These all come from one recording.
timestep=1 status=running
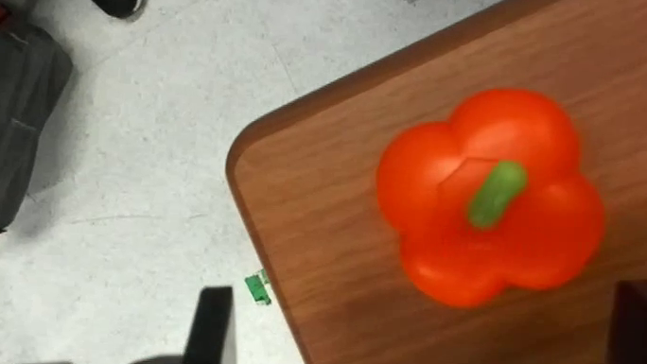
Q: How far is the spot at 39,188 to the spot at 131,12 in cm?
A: 32.4
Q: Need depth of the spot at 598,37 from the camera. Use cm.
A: 19.9
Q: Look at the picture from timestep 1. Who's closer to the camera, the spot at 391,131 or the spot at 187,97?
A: spot at 391,131
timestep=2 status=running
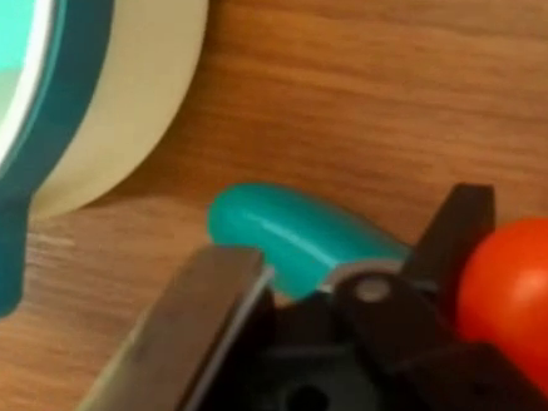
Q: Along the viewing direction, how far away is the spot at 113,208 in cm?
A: 25.6
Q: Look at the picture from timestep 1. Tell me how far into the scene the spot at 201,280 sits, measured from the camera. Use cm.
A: 106.5
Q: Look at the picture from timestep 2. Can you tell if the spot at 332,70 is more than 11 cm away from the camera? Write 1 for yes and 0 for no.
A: 1
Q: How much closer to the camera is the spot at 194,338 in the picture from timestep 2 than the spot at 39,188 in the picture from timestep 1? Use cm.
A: 100.1
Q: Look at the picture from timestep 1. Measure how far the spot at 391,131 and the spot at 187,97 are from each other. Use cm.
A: 85.2
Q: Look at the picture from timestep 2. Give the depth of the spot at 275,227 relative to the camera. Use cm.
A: 20.7
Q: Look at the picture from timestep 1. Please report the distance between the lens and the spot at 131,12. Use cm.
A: 102.7
